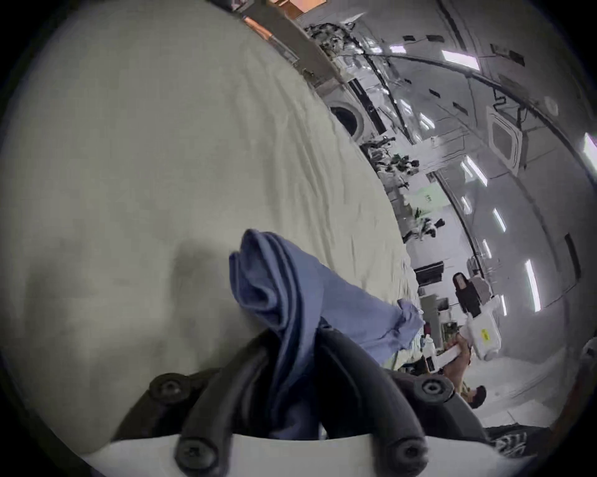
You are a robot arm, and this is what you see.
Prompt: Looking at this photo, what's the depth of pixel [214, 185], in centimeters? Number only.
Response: 12.6

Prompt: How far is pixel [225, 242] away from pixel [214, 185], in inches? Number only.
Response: 1.8

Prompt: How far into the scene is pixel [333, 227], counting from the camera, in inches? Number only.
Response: 12.3

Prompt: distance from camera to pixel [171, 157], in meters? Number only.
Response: 0.096

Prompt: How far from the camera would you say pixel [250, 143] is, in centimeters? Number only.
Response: 17.5

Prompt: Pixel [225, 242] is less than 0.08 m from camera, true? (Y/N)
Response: N

